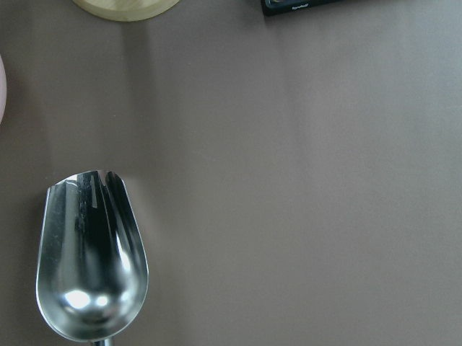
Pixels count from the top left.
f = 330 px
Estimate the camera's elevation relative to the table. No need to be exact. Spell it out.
thirty-three centimetres
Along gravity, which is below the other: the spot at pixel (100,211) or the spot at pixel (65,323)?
the spot at pixel (100,211)
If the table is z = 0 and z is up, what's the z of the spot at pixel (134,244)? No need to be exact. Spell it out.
two centimetres
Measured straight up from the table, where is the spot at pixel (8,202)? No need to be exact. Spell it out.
zero centimetres
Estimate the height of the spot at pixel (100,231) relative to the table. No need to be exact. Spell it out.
two centimetres
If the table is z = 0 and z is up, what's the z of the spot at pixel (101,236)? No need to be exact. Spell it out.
two centimetres
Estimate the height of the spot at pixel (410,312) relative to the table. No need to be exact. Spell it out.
zero centimetres
